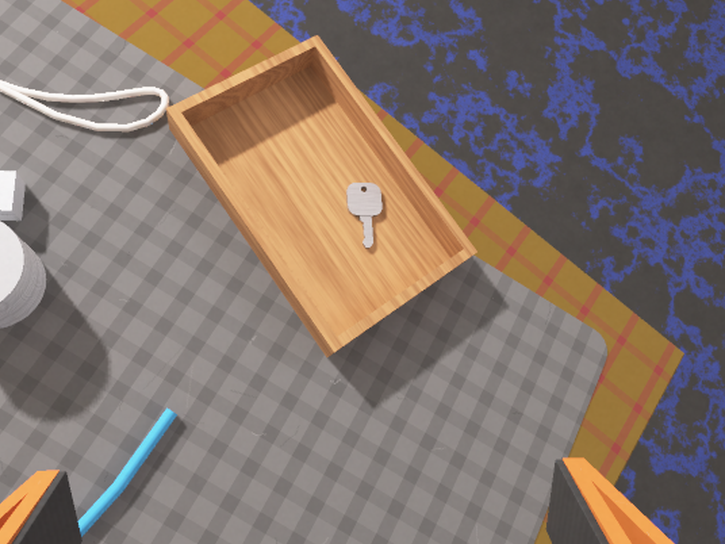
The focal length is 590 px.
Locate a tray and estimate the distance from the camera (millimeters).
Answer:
(300, 186), 371 millimeters

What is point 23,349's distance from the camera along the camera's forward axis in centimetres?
31.1

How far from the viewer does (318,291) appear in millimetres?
355

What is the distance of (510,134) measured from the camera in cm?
136.3

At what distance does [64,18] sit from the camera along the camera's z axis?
0.368 metres

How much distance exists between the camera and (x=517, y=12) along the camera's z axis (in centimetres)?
146.6

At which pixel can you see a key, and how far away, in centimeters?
(364, 207), 37.3 centimeters

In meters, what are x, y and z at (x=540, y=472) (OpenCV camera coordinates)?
(0.108, 0.122, 0.359)

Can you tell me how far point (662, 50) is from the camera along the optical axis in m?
1.540

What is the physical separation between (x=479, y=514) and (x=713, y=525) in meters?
1.150

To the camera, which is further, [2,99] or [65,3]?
[65,3]

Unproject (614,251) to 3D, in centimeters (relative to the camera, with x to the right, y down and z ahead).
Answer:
(57.0, -4.7, 134.1)

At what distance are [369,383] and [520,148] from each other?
1.127 m

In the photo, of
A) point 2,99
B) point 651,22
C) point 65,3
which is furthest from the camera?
point 651,22

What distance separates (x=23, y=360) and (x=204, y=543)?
0.453 feet

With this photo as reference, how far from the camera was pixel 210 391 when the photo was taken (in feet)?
1.075

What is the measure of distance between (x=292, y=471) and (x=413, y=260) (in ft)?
0.483

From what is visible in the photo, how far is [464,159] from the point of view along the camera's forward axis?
131.7 centimetres
